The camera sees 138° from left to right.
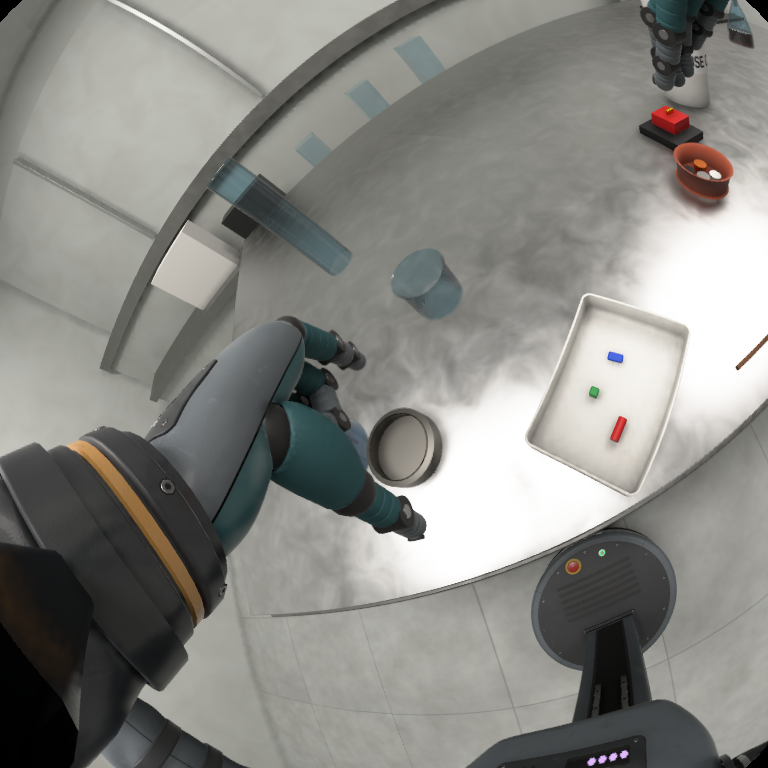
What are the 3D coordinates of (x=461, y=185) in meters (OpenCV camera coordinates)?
(0.146, -0.374, 0.507)

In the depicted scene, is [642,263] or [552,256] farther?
[552,256]

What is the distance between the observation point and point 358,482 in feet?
0.38

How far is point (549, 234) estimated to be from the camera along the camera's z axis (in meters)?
0.37

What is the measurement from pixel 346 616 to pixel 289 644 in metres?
0.57

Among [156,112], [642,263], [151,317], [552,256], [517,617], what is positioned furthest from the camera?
[151,317]

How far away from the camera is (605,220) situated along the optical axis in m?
0.32

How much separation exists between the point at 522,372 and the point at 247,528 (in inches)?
13.17

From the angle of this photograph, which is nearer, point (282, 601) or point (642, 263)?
point (642, 263)

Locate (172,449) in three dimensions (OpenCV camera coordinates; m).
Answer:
(-0.055, 0.017, 0.068)

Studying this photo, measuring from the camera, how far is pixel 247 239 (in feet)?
3.98

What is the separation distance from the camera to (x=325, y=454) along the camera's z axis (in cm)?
10.1

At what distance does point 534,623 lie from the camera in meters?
0.67

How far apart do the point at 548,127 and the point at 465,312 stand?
46.0 cm

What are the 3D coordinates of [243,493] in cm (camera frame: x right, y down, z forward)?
(-3.6, 2.8, 7.4)

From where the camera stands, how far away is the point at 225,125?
1190mm

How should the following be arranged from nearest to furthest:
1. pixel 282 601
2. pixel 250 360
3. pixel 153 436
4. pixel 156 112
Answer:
pixel 153 436 < pixel 250 360 < pixel 282 601 < pixel 156 112

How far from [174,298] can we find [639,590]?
8.292 ft

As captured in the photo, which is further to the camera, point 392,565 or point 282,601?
point 282,601

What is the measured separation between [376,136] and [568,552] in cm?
141.2

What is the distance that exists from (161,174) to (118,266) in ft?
2.50

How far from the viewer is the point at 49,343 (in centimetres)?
143.2

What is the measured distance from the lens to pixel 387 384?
458 millimetres
